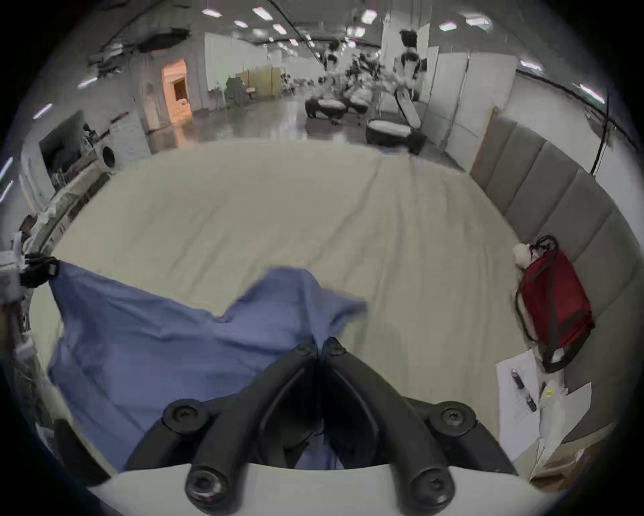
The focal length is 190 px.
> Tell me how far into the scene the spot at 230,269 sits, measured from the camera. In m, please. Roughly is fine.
~0.28 metres
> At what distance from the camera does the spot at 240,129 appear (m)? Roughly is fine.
~2.52 metres
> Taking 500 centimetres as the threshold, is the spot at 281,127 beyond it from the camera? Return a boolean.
False
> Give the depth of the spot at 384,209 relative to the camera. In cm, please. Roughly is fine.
~40 centimetres
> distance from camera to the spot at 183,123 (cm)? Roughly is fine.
~372 centimetres
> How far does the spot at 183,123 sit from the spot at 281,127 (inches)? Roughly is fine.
~165 inches
